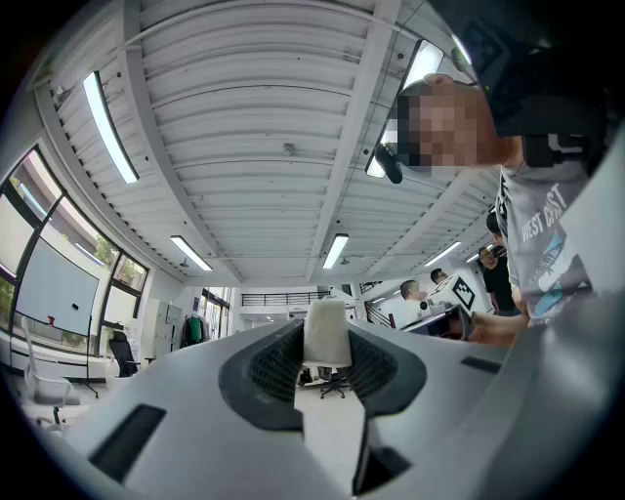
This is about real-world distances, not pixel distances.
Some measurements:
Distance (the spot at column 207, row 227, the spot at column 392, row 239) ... 3.6 m
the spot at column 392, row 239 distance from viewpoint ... 3.1 m
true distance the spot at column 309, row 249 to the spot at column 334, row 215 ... 1.1 m
